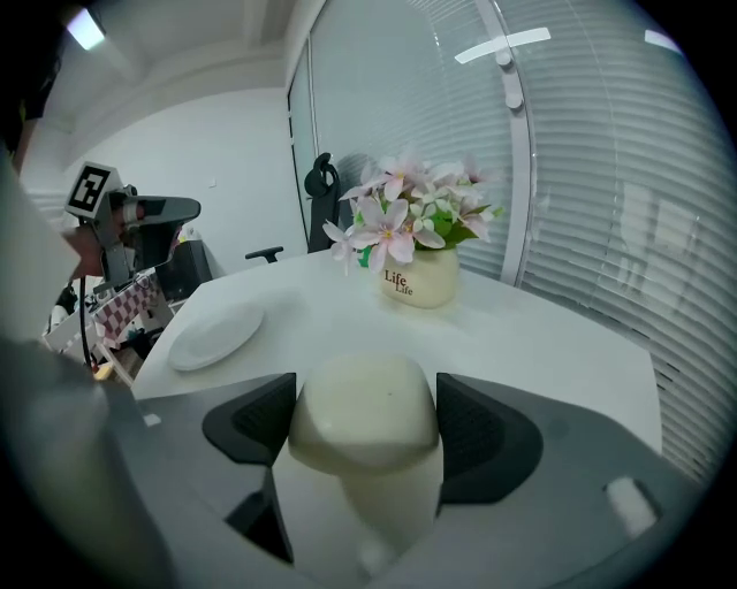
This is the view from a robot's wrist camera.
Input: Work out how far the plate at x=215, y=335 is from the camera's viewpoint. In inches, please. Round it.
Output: 8
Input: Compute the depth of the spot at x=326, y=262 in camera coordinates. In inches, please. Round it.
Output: 19
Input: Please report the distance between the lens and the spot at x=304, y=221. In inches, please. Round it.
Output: 75
